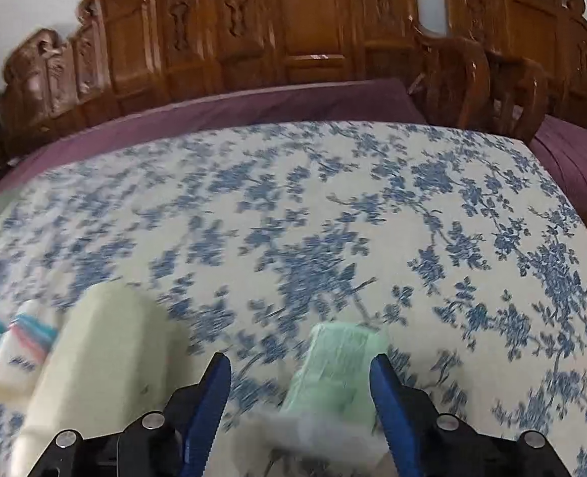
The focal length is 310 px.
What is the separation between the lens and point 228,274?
25.2 centimetres

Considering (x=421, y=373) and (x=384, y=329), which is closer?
(x=421, y=373)

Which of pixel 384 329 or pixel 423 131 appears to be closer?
pixel 384 329

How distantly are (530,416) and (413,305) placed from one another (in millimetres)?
122

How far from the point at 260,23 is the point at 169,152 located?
2.478 ft

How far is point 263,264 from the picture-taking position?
25.5 cm

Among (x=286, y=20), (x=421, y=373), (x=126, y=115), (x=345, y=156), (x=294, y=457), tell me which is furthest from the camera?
(x=126, y=115)

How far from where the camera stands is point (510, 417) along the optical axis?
0.454 ft

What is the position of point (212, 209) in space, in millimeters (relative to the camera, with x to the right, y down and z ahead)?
(-85, -32, 320)

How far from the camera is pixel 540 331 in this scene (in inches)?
6.94

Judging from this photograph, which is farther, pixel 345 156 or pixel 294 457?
pixel 345 156

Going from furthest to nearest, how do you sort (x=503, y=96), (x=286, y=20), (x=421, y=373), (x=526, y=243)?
(x=286, y=20), (x=503, y=96), (x=526, y=243), (x=421, y=373)

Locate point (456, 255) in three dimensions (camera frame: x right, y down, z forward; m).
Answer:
(0.138, 0.011, 0.239)

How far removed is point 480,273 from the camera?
224 millimetres

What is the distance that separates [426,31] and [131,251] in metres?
0.92

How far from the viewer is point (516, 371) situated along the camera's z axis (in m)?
0.16

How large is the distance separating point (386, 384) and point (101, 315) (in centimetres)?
15.2

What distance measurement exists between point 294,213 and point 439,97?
56.1 cm

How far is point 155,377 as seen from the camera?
15.3 cm

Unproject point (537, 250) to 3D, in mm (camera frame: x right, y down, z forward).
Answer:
(234, 2, 233)

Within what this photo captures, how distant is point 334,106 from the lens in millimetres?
784

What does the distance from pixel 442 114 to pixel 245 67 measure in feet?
2.26

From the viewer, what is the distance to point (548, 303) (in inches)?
7.56
